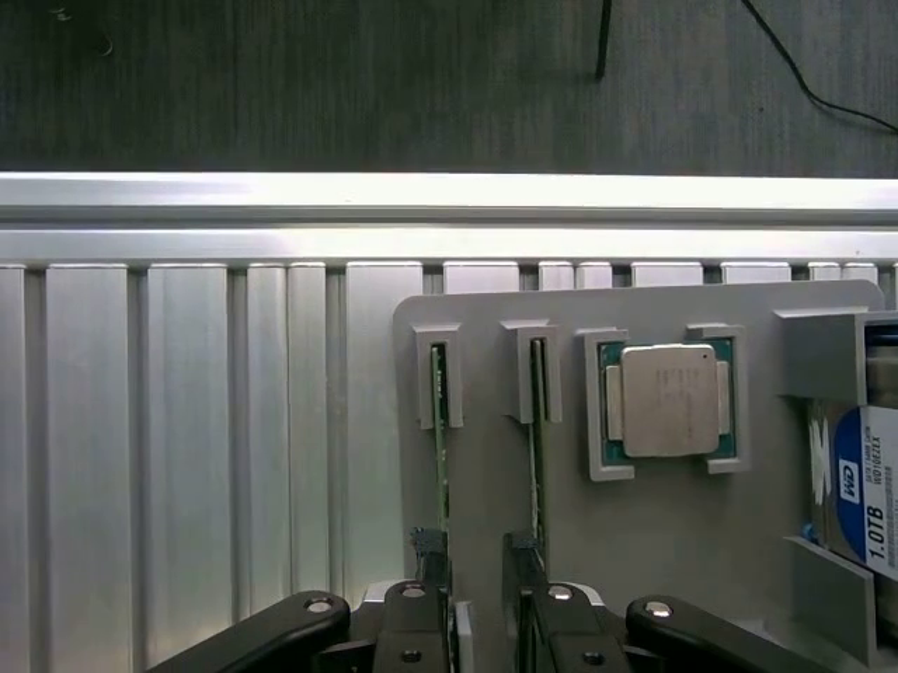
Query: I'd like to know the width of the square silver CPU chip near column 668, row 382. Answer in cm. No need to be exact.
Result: Around 4 cm
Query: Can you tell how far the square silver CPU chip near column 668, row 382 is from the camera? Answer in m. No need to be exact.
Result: Around 0.21 m
